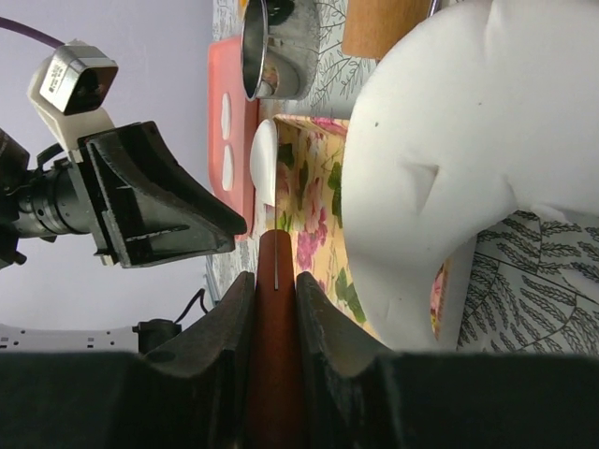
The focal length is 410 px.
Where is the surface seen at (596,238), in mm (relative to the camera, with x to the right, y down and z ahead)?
(71, 3, 100)

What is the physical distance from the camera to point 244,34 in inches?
11.70

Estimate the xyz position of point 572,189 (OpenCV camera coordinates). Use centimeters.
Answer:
(6.2, -0.8, 9.5)

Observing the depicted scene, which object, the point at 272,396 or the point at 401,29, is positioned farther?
the point at 401,29

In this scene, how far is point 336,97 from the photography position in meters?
0.233

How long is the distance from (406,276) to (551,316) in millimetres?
42

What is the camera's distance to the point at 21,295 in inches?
32.22

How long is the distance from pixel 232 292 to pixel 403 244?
5.7cm

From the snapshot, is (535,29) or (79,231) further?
(79,231)

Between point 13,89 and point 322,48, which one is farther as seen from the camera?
point 13,89

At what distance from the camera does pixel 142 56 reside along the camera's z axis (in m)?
0.748

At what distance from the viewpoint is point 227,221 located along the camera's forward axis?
319mm

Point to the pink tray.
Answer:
(216, 65)

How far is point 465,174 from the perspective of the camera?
4.47 inches

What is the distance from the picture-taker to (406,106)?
4.89 inches

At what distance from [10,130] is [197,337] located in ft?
2.731

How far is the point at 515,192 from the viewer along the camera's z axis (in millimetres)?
106
